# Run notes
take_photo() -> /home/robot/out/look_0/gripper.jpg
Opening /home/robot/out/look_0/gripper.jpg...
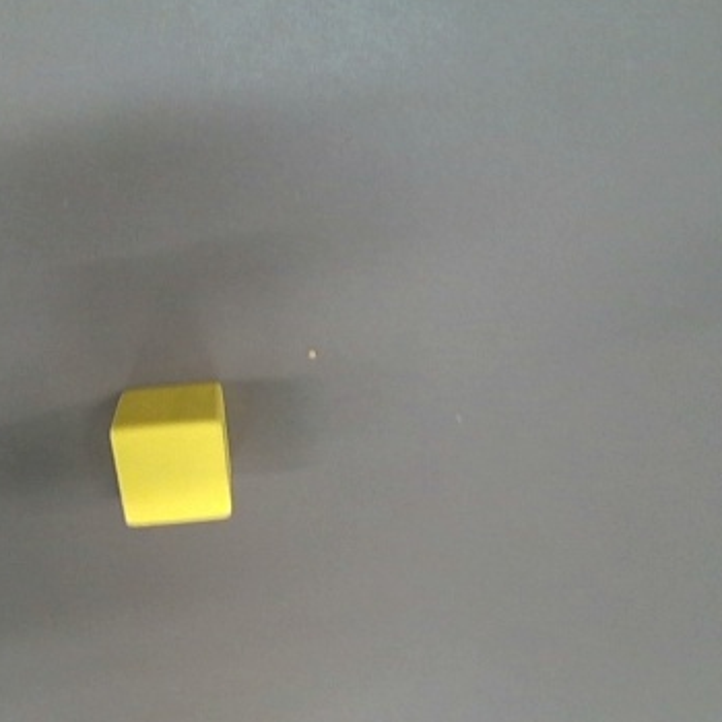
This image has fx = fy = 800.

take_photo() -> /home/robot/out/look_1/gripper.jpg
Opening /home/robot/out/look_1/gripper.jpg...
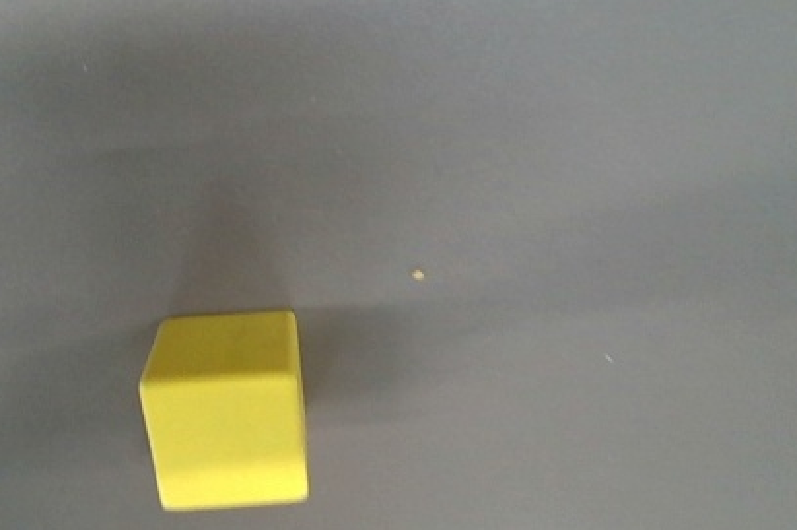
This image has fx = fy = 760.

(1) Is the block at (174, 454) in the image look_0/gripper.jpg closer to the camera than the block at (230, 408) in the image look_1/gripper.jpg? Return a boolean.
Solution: False
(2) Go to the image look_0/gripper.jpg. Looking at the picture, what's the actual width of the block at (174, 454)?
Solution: About 5.3 cm.
